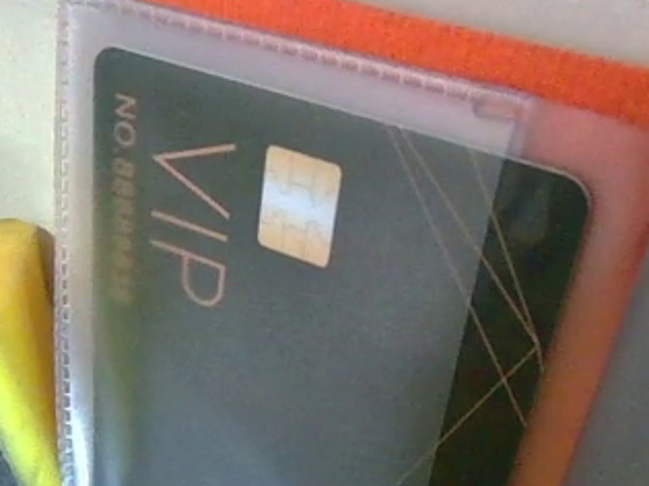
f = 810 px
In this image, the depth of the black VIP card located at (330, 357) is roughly 0.09 m.
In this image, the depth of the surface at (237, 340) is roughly 0.09 m.
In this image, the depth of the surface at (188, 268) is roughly 0.09 m.
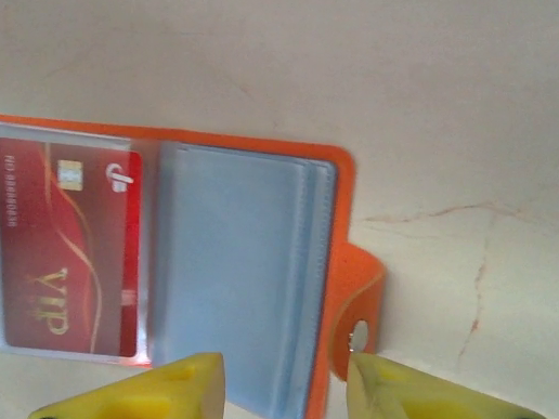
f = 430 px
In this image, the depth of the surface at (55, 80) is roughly 0.20 m.
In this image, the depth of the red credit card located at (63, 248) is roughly 0.16 m.
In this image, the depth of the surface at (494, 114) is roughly 0.11 m.
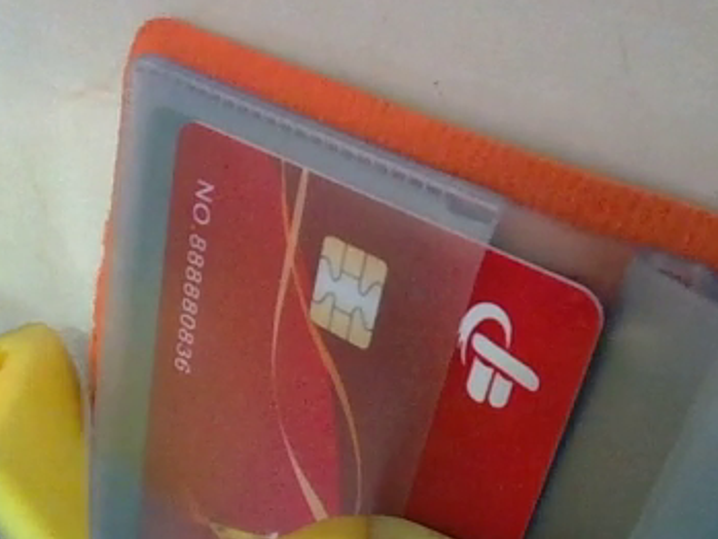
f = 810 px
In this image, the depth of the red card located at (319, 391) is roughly 0.10 m.
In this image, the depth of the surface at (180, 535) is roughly 0.12 m.
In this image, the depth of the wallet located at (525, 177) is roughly 0.08 m.
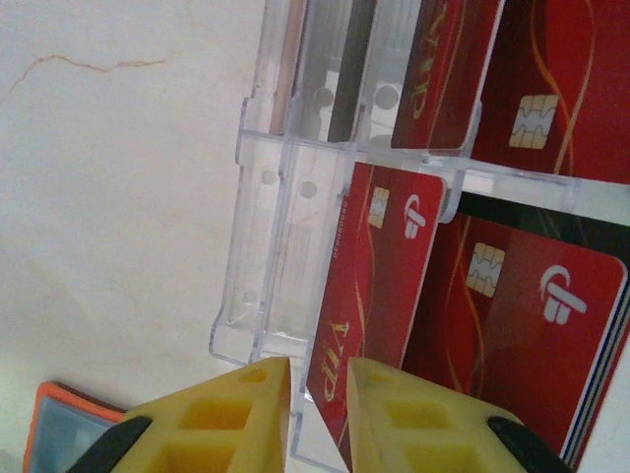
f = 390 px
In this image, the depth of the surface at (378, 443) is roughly 0.06 m.
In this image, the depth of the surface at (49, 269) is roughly 0.22 m.
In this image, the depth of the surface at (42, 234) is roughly 0.22 m.
